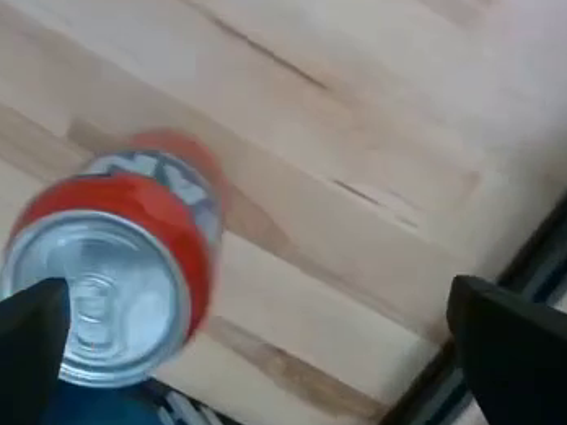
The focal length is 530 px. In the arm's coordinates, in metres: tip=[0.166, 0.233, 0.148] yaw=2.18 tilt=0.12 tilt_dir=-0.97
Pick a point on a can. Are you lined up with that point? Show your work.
Can: pixel (114, 277)
Spot straight below the gripper: (280, 145)
Error right in the image ≈ -0.044 m
Error up in the image ≈ -0.013 m
Image right, in the arm's axes = (cos(yaw), sin(yaw)) = (cos(2.18), sin(2.18)) = (-0.572, 0.820)
Image up, in the arm's axes = (-sin(yaw), cos(yaw)) = (-0.820, -0.572)
Move = error right · image right + error up · image up = -0.044 · (-0.572, 0.820) + (-0.013) · (-0.820, -0.572) = (0.036, -0.029) m
New position = tip + move = (0.166, 0.233) + (0.036, -0.029) = (0.202, 0.204) m
Length of the move = √(0.036² + (-0.029)²) = 0.046 m
Lined up (within 0.02 m)? 0.046 ≥ 0.02, so no
